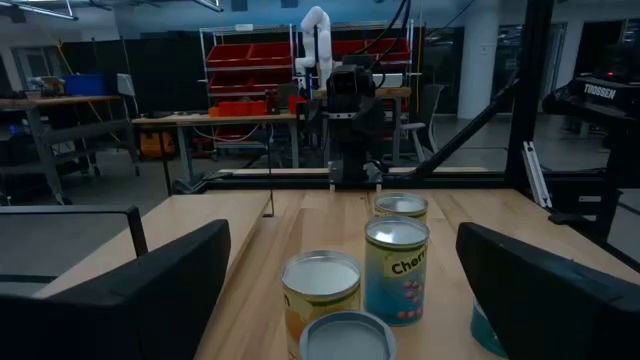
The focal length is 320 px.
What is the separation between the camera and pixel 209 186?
0.827 meters

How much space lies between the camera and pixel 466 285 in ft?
1.362

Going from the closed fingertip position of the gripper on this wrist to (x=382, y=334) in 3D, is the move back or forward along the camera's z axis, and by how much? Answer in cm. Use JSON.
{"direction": "forward", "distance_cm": 12.4}

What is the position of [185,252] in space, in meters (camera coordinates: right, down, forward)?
(-0.033, 0.017, 0.079)

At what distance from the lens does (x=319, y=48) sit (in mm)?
2434

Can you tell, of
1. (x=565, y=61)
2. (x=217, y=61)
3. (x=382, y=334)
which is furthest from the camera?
(x=565, y=61)

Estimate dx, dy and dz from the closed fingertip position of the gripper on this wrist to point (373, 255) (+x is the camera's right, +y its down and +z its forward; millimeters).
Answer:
(43, 56, 225)

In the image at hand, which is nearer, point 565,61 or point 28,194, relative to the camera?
point 28,194

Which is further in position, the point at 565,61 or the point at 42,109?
the point at 565,61

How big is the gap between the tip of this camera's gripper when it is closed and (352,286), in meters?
0.175

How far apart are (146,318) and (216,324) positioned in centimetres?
33.5

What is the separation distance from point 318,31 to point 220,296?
7.703 ft

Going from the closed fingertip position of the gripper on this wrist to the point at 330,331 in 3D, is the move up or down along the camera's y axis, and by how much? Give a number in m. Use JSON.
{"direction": "down", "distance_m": 0.091}

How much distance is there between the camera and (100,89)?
3505 millimetres

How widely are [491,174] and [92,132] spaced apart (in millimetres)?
3923

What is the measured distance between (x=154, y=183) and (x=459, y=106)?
4.034m

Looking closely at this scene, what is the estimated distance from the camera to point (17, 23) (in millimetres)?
3788

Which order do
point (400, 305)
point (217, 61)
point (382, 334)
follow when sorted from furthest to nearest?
1. point (217, 61)
2. point (400, 305)
3. point (382, 334)

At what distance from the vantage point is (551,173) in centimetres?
77.0

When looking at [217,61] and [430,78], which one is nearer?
[217,61]

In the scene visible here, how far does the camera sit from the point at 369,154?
77.3 centimetres

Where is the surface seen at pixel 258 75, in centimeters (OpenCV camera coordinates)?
(-77.6, -131.3, 394.1)

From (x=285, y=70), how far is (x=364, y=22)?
1.220 meters

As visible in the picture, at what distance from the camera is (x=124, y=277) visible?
0.066 metres

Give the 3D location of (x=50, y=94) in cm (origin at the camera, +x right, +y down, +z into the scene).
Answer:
(-286.8, -93.6, 338.0)

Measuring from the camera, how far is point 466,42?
4378 millimetres

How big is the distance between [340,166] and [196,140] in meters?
3.567
